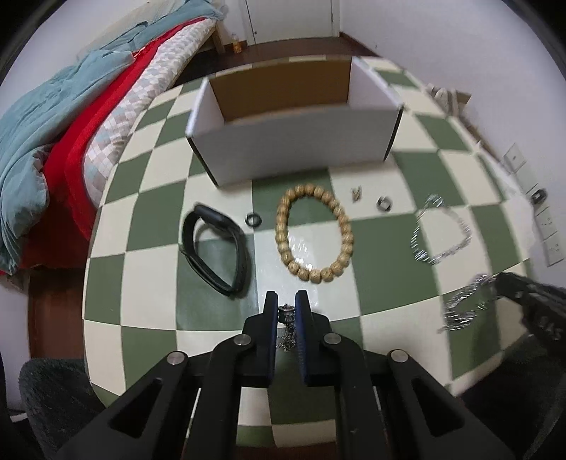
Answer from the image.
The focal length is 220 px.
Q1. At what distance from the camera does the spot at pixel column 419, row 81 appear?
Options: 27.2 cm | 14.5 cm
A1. 27.2 cm

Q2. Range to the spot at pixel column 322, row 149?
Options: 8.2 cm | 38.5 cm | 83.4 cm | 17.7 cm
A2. 17.7 cm

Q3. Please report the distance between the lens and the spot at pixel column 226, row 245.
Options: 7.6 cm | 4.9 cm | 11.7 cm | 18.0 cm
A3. 18.0 cm

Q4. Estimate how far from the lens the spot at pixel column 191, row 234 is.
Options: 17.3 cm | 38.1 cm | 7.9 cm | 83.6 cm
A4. 17.3 cm

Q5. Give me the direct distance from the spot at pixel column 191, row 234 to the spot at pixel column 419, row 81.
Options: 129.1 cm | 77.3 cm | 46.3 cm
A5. 46.3 cm

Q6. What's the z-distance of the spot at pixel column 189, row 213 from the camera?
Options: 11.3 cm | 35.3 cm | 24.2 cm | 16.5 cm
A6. 16.5 cm

